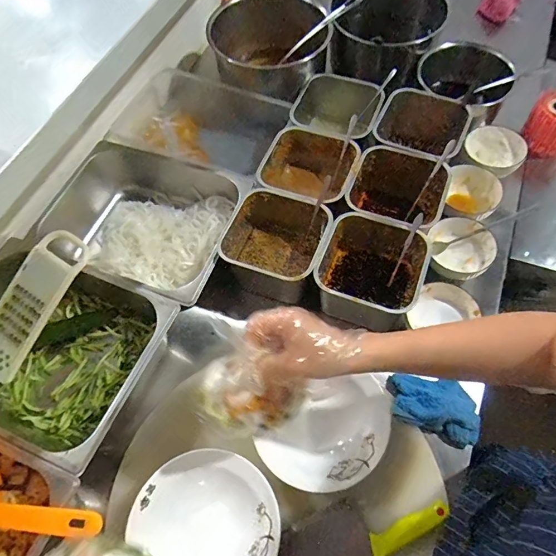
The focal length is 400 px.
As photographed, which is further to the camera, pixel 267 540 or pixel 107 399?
pixel 107 399

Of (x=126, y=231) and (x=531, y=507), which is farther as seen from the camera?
(x=126, y=231)

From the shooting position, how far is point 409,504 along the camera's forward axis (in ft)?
1.737

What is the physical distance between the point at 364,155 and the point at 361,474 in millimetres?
532

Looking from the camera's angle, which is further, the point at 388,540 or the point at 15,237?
the point at 15,237

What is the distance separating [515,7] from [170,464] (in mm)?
1416

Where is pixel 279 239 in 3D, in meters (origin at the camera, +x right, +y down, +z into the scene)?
(0.004, -0.069, 0.749)

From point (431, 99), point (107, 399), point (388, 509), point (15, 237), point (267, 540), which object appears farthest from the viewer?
point (431, 99)

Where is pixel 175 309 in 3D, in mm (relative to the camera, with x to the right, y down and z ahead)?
(-152, 48, 603)

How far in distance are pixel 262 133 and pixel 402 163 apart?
12.84 inches

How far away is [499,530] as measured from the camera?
41.2 cm

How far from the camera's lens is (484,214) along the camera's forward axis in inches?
28.77

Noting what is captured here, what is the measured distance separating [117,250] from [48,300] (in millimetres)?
142

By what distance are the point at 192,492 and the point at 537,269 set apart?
0.707 m

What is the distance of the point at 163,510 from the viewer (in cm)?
50.5

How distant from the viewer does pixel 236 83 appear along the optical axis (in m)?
0.861

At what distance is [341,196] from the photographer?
0.686m

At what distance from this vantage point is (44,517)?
45.5 cm

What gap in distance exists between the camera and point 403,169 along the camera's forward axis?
74.4 cm

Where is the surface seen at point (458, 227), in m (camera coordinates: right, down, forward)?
(0.321, -0.089, 0.709)

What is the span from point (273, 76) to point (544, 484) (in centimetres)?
79.8

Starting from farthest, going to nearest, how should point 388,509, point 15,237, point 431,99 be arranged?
point 431,99 > point 15,237 > point 388,509

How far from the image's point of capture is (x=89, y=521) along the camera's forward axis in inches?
18.06
